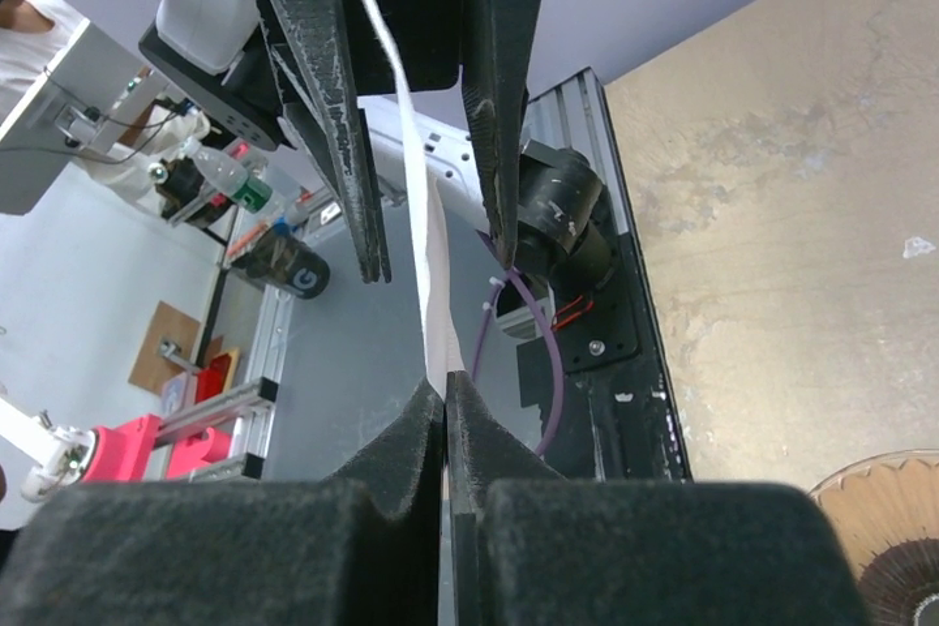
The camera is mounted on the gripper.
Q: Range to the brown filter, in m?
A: 0.215 meters
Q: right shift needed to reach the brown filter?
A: yes
